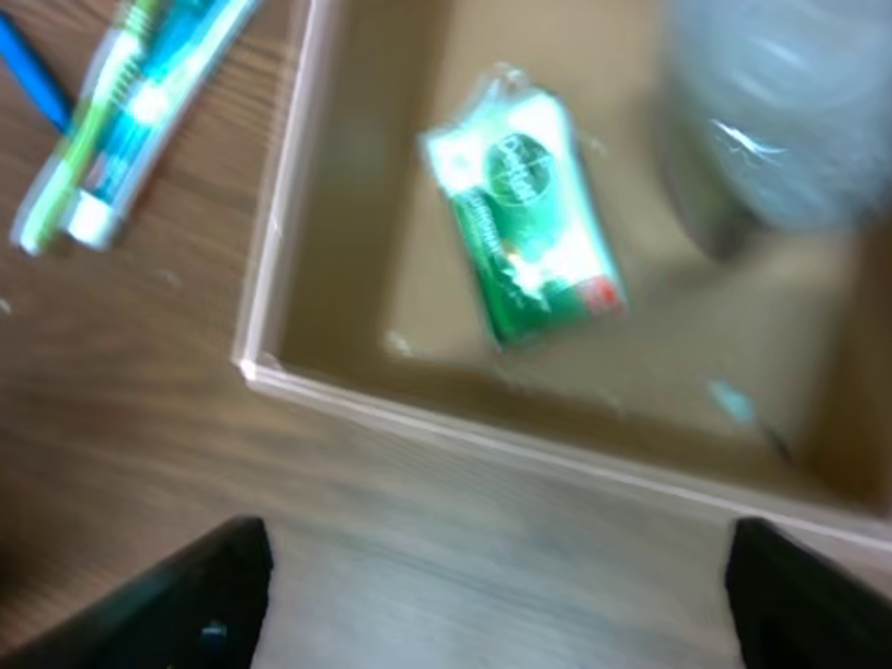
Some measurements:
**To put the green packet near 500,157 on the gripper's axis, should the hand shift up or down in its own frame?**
Up

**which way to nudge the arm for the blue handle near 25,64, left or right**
Left

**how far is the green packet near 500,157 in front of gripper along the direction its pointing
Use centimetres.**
~19.2 centimetres

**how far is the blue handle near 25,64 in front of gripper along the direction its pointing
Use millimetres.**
~252 millimetres

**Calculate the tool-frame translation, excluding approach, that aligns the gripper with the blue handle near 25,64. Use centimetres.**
Left: 23.3 centimetres and up: 6.9 centimetres

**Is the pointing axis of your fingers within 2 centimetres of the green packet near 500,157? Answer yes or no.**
No

